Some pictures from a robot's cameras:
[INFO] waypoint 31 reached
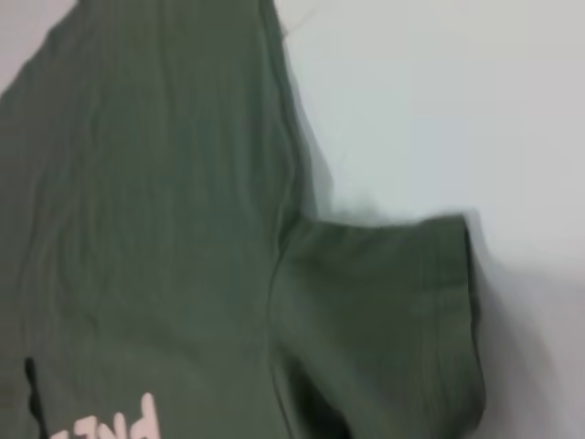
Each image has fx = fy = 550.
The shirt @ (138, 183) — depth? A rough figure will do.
486 millimetres
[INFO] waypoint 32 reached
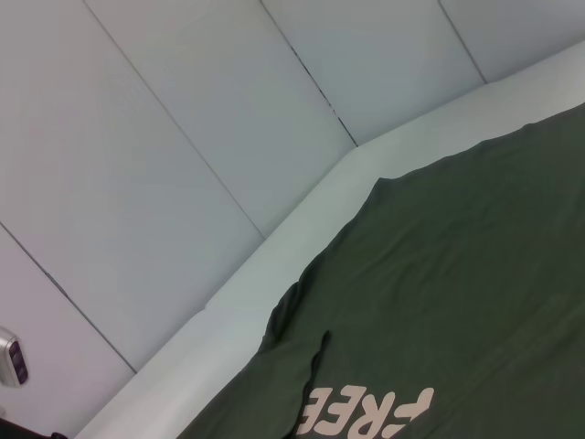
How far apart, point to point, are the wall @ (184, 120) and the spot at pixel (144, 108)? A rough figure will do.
87 millimetres
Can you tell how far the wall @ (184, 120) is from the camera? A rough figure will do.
1174 millimetres
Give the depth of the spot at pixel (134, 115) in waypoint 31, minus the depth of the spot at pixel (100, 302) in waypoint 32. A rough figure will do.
-476 millimetres
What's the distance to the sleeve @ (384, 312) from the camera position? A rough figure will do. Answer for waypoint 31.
287 millimetres
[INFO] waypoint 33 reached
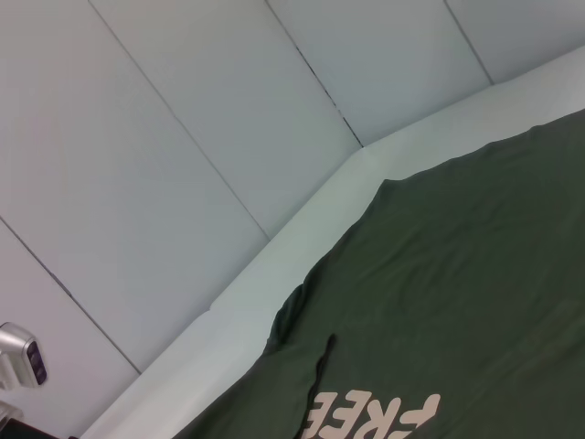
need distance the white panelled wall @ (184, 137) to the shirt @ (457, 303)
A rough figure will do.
788 millimetres
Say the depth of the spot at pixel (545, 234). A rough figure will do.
523 millimetres
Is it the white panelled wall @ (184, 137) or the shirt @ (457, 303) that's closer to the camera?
The shirt
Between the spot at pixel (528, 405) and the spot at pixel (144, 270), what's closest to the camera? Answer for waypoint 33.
The spot at pixel (528, 405)
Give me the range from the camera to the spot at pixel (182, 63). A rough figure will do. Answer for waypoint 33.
1180 millimetres
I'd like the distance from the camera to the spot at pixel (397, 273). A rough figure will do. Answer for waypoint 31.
289 millimetres
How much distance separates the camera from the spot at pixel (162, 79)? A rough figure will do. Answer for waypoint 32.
1155 millimetres
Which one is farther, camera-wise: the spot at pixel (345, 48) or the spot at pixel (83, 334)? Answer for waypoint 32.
The spot at pixel (345, 48)
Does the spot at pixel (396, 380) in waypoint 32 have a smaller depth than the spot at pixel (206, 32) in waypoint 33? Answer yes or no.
Yes
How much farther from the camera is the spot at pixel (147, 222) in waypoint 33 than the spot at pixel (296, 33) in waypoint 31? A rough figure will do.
682 millimetres
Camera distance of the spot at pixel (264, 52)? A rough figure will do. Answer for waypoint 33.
1329 millimetres
